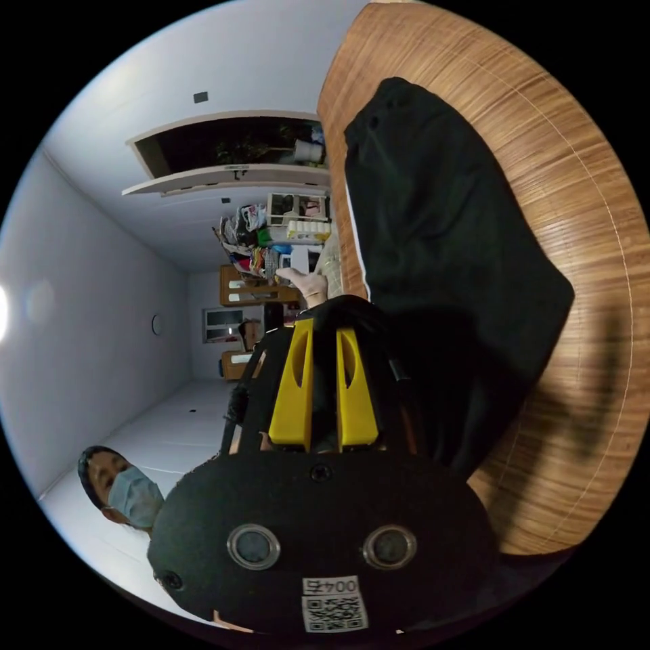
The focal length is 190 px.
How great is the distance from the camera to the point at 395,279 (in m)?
0.264

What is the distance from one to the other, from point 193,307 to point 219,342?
4.118ft

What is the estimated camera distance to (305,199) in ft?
6.768

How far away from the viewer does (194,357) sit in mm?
4561

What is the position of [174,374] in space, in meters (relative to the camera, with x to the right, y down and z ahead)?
(-3.614, 1.040, 3.539)

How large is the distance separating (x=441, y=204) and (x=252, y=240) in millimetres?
2647

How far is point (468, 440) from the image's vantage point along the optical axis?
16.6 centimetres

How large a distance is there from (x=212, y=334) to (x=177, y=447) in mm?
3705

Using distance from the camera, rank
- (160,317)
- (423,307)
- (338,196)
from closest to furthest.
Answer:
(423,307) < (338,196) < (160,317)

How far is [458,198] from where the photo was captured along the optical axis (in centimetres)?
14.9

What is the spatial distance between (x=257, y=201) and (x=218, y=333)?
12.585 ft

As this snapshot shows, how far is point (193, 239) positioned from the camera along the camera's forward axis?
9.042 ft

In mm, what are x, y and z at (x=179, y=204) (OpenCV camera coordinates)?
(-1965, -1659, 1709)

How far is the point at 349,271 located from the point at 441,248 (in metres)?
0.335

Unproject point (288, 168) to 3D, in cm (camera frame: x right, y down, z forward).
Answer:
(-30.3, -123.9, 113.7)

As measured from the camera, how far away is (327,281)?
802 millimetres

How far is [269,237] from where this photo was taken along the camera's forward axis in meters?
2.280

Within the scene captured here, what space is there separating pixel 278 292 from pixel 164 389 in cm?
340.5

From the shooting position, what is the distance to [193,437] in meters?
1.838

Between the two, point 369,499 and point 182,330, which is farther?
point 182,330

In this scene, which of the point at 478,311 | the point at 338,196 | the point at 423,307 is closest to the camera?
the point at 478,311

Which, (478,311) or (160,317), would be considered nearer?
(478,311)

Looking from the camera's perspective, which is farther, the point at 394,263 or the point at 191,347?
the point at 191,347
